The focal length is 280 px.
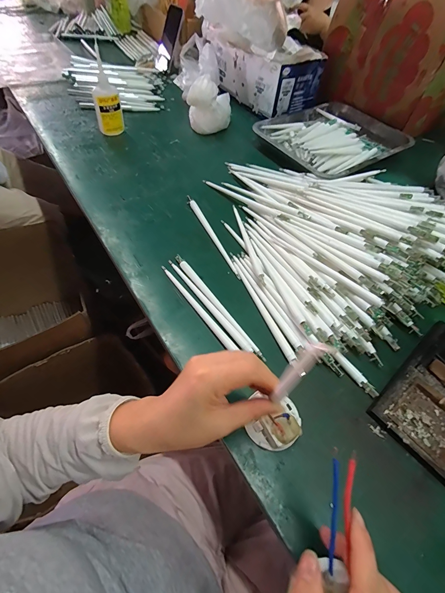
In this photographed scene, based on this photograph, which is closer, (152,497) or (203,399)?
(203,399)

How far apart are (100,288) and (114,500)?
94.4cm

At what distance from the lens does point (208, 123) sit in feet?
2.168

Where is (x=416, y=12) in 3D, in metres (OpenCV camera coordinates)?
(0.407, -0.596, 0.594)

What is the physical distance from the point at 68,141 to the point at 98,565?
727 mm

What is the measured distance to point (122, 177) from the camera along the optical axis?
0.565 meters

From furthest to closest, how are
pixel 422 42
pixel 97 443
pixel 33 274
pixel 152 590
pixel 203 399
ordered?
1. pixel 33 274
2. pixel 422 42
3. pixel 152 590
4. pixel 97 443
5. pixel 203 399

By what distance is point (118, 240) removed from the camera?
45.8 cm

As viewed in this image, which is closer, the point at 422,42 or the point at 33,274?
the point at 422,42

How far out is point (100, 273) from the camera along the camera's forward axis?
46.48 inches

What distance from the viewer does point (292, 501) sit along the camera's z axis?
0.912 ft

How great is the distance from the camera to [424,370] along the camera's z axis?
1.180 ft

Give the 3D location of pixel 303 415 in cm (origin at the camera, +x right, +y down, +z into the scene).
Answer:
(9.3, 13.6, 32.3)

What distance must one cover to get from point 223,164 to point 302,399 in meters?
0.508

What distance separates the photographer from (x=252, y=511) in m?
0.433

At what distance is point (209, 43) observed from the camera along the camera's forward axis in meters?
0.777

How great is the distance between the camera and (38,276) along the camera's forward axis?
3.438 feet

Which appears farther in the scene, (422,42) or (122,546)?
(422,42)

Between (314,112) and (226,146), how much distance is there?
0.875ft

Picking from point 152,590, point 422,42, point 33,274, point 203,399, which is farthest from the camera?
point 33,274

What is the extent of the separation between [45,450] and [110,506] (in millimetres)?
152

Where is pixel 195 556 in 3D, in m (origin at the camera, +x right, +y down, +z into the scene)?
(-0.034, 0.326, 0.356)

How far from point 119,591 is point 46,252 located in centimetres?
98.2
